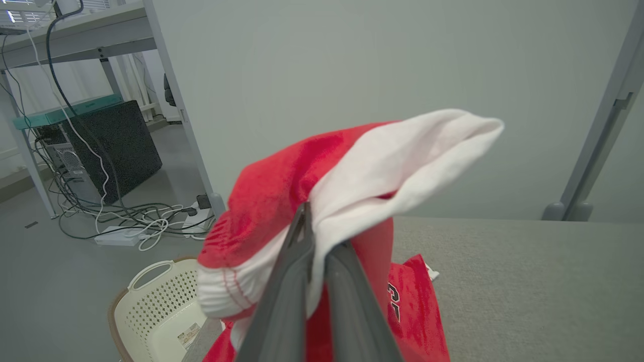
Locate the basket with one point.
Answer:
(150, 302)

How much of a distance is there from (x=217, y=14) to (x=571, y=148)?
2.796 ft

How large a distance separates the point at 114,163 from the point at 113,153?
0.056 metres

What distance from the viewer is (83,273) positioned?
2.929 ft

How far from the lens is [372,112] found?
0.584 m

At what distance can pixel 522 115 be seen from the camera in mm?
526

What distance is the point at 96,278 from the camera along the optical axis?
86.4cm

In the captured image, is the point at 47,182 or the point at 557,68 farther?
the point at 47,182

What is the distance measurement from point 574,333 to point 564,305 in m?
0.032

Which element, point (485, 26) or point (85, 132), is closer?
point (485, 26)

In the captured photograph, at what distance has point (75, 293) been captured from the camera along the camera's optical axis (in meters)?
0.812

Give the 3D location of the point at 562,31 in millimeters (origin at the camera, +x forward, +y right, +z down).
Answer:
(439, 456, -309)

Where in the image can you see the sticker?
[187,334]

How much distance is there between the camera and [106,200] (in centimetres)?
129.5

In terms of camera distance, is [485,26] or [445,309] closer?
[445,309]

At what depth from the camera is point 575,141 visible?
1.737ft

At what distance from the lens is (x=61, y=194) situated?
130.2cm

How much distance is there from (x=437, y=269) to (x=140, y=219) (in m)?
1.301

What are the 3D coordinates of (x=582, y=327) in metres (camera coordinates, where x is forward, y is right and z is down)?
(0.213, 0.240, 0.124)
